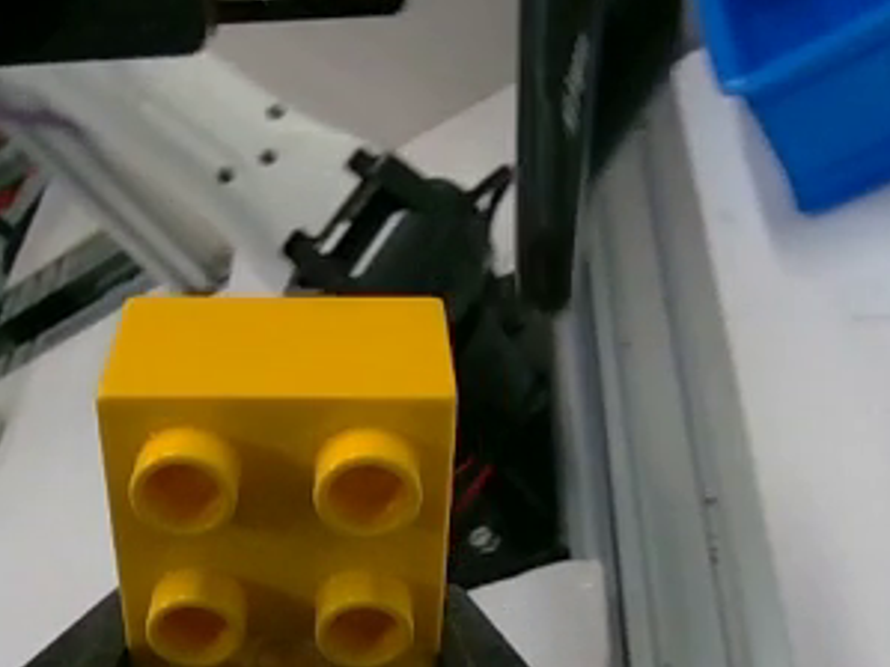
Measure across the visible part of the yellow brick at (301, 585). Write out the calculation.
Real span ≈ 3.1 cm
Edge pixels: (120, 585), (442, 585)
Span in the image = 442 − 120 = 322 px
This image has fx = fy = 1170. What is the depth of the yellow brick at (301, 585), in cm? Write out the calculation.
Depth = focal length × real span ÷ span in the image = 1170 × 3.1 ÷ 322 = 11.3 cm
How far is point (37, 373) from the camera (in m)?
0.984
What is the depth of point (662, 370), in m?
0.554
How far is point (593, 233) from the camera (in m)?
0.658
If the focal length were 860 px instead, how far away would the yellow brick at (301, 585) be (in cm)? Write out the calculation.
Depth = focal length × real span ÷ span in the image = 860 × 3.1 ÷ 322 = 8.3 cm
